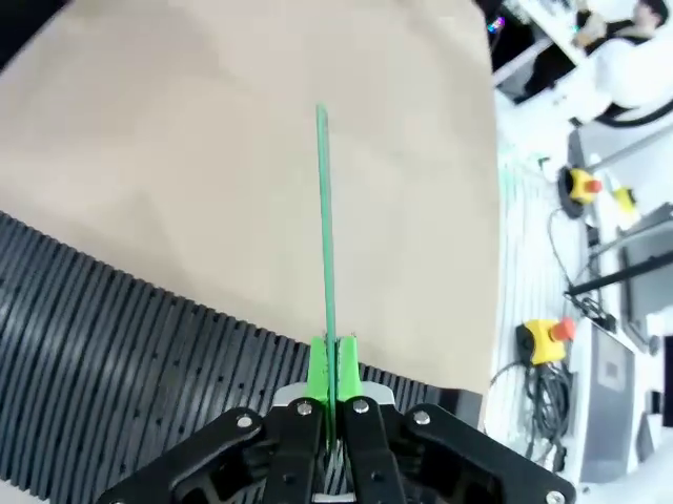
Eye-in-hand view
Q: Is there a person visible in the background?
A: Yes, at the upper right.
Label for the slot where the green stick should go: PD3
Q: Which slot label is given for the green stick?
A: The green stick should go in the slot labelled PD3.
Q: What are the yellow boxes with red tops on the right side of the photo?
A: They look like emergency stop buttons.
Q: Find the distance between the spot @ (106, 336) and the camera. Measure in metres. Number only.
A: 0.217
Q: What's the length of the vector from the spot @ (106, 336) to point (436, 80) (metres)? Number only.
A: 0.530
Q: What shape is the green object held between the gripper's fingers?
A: Long, thin and straight.
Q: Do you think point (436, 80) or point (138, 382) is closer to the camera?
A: point (138, 382)
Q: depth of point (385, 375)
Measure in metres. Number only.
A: 0.304
